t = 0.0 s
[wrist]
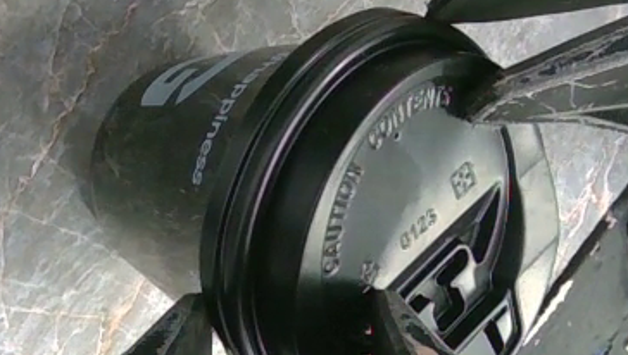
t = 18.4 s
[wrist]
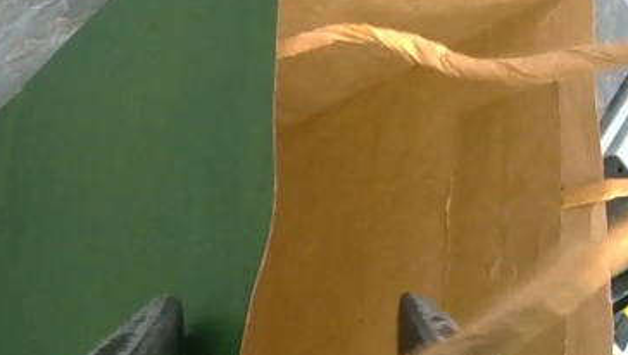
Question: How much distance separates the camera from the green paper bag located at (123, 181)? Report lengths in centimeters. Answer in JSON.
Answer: {"result_cm": 19.8}

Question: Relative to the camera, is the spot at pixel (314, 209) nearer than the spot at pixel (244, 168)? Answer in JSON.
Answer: {"result": false}

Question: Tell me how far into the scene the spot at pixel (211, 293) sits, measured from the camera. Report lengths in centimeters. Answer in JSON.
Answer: {"result_cm": 14.1}

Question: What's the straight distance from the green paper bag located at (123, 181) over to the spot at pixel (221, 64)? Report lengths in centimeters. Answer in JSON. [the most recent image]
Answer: {"result_cm": 5.1}

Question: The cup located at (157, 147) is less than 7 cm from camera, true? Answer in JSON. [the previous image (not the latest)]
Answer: {"result": false}

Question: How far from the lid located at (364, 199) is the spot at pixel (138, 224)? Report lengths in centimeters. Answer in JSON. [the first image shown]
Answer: {"result_cm": 6.5}

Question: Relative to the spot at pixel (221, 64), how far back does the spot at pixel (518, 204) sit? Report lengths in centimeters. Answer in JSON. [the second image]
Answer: {"result_cm": 6.1}

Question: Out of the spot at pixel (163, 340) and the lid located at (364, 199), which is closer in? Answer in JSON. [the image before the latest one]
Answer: {"result": "spot at pixel (163, 340)"}

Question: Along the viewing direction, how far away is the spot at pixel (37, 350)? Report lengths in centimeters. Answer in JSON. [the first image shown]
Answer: {"result_cm": 20.6}

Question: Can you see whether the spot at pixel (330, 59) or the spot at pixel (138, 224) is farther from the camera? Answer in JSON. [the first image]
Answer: {"result": "spot at pixel (138, 224)"}

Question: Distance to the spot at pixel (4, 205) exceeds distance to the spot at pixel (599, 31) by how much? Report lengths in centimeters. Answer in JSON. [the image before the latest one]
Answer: {"result_cm": 5.6}

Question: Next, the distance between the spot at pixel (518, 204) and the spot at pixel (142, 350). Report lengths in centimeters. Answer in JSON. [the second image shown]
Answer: {"result_cm": 14.8}

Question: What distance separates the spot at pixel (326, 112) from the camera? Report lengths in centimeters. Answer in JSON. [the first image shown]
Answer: {"result_cm": 12.9}

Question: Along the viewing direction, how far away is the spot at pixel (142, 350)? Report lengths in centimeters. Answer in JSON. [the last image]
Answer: {"result_cm": 10.9}

